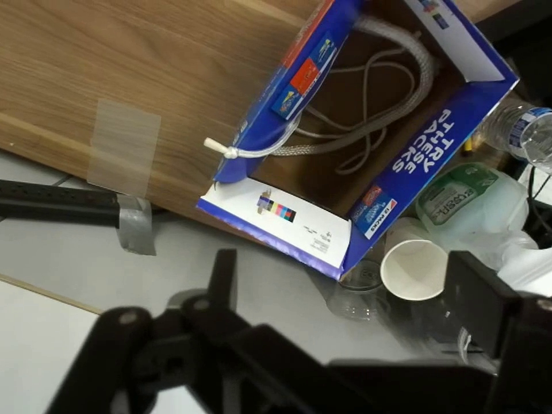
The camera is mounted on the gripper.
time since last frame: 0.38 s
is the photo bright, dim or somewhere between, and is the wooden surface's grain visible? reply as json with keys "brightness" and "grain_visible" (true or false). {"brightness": "somewhere between", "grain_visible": true}
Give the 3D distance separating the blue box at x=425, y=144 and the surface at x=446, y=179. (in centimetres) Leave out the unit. 19.3
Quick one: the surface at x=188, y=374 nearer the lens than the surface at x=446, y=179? yes
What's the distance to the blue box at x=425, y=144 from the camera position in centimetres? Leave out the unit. 42.3
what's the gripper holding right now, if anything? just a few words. nothing that i can see
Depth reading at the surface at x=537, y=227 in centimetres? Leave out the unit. 58.9
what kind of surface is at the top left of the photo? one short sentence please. it's a brown surface with a wood grain look.
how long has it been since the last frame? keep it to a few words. 0.38 s
